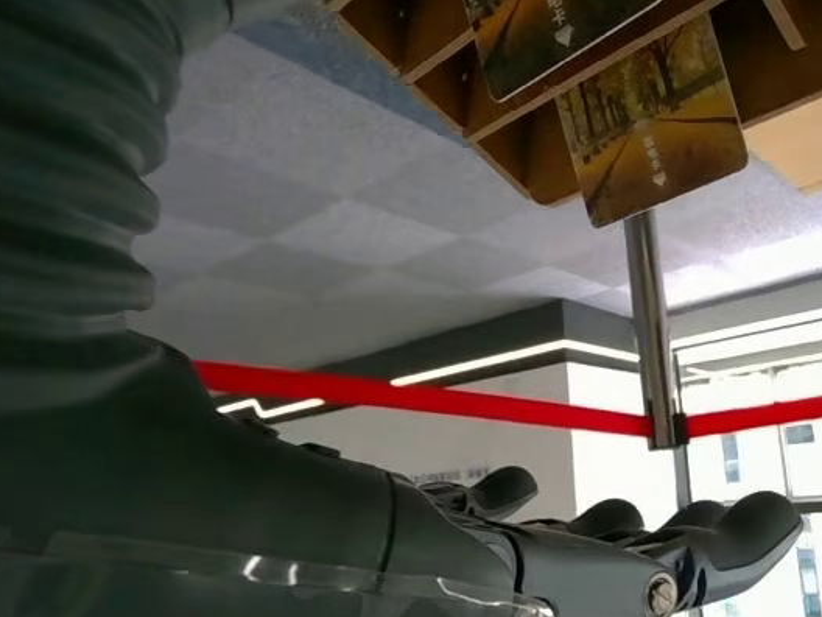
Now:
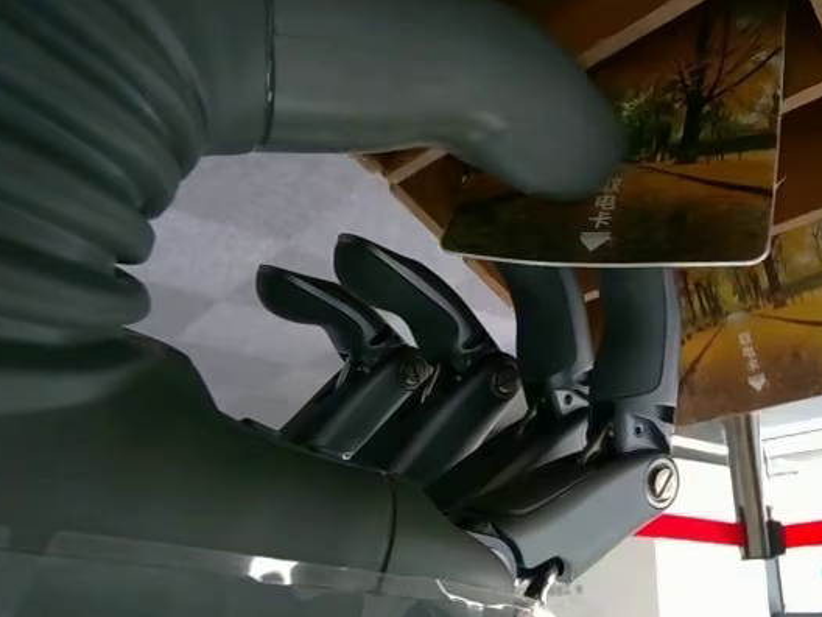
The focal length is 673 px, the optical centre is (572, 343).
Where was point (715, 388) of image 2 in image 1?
[626, 188]
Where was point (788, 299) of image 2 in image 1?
[681, 102]
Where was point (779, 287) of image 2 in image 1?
[674, 92]
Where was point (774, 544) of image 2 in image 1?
[679, 434]
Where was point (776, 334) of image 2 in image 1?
[672, 134]
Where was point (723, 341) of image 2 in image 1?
[632, 146]
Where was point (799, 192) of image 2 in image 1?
out of view
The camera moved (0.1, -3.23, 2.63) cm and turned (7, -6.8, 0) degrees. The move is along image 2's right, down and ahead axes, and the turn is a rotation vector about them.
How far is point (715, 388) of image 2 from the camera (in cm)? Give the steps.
Match in image 1: (626, 188)
Lens distortion: small
Corrected for the turn = (626, 188) rotated by (-7, 6.8, 0) degrees = (706, 271)
Parallax in y = 271 - 388 = -117 px
Pixels from centre = 271 - 343 = -72 px
Depth = (focal length × move down - pixels from centre × move ahead) / parallax = (673 × (-3.23) - (-72) × 2.63) / (-117) = (-2173.79 - (-189.36)) / (-117) = -1984.43 / (-117) = 17.0 cm
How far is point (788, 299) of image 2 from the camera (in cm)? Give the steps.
Match in image 1: (681, 102)
Lens distortion: small
Corrected for the turn = (681, 102) rotated by (-7, 6.8, 0) degrees = (760, 186)
Parallax in y = 186 - 299 = -113 px
Pixels from centre = 186 - 343 = -157 px
Depth = (focal length × move down - pixels from centre × move ahead) / parallax = (673 × (-3.23) - (-157) × 2.63) / (-113) = (-2173.79 - (-412.91)) / (-113) = -1760.88 / (-113) = 15.6 cm
